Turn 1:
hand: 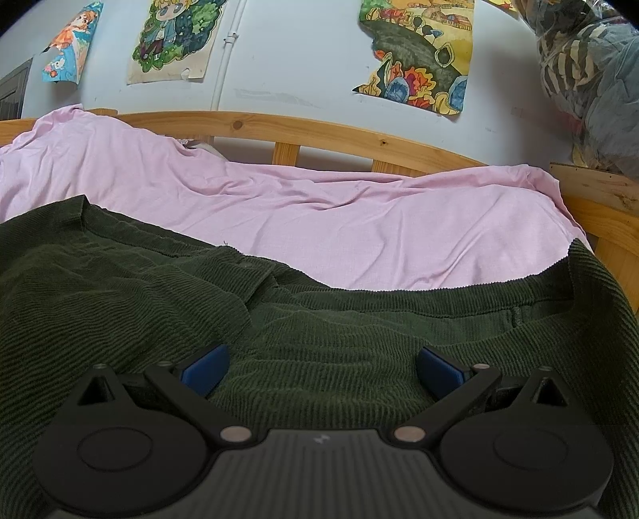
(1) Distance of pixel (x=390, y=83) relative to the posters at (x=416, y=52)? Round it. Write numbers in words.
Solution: Ten centimetres
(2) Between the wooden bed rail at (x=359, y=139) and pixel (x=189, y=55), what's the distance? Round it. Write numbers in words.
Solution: Forty-nine centimetres
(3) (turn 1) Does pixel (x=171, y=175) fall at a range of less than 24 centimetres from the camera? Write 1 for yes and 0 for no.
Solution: 0
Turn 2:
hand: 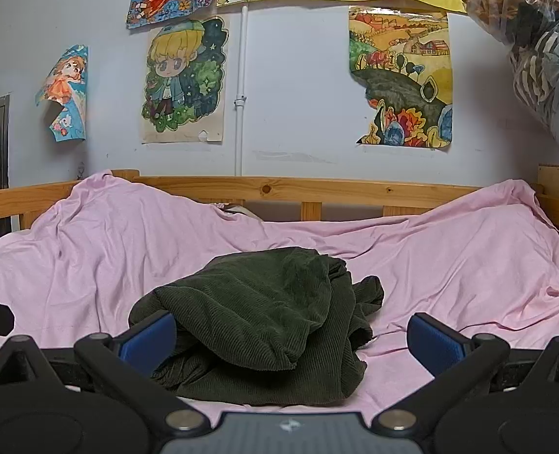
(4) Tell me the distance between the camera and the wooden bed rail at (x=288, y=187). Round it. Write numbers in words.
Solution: Eighty-seven centimetres
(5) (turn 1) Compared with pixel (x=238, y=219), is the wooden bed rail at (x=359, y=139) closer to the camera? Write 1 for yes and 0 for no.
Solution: 0
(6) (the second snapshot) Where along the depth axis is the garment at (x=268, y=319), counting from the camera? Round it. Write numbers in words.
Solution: Forty centimetres
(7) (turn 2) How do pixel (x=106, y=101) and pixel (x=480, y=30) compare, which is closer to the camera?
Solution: Pixel (x=480, y=30)
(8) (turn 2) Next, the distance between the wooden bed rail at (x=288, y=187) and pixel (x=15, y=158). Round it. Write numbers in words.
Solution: One hundred thirteen centimetres
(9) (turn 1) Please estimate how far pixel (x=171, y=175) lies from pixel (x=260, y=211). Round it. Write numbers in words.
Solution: Twenty centimetres
